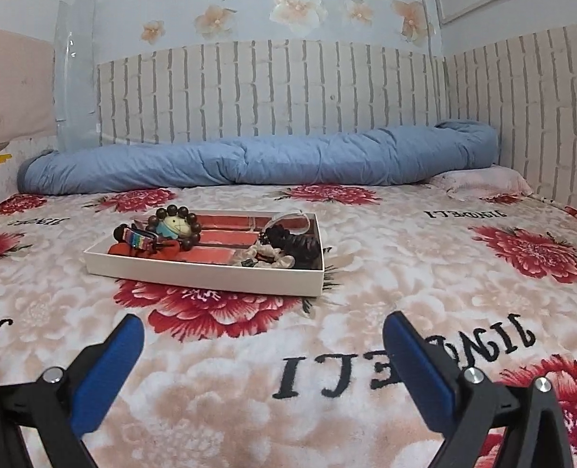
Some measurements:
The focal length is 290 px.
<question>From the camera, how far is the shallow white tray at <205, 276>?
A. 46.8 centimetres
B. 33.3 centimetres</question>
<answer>B</answer>
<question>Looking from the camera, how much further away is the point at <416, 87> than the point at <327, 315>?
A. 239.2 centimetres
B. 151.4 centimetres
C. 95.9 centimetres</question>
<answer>C</answer>
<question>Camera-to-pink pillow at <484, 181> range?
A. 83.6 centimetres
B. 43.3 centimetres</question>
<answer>A</answer>
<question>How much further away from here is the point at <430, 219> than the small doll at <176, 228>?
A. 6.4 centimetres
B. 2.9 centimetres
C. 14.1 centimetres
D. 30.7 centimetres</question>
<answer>C</answer>
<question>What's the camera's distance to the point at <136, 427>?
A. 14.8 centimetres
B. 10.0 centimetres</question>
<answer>A</answer>
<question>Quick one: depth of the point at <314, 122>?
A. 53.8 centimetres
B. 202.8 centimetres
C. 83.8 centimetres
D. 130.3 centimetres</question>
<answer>D</answer>
